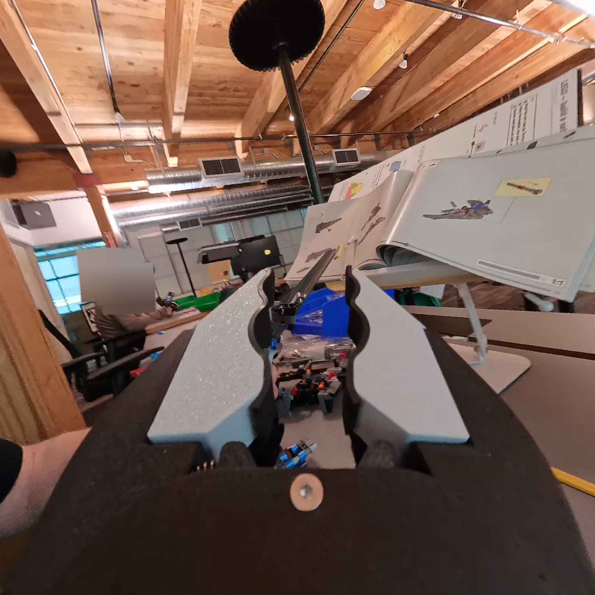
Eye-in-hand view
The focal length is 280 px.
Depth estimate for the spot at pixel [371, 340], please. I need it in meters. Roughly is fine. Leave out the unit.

0.09

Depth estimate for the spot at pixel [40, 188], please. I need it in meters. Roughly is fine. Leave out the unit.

4.38

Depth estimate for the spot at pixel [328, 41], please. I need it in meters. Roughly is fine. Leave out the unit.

3.46

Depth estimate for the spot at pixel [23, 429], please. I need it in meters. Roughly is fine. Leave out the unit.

0.58

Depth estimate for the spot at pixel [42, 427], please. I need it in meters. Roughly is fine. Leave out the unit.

0.59

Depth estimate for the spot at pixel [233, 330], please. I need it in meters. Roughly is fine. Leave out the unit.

0.09

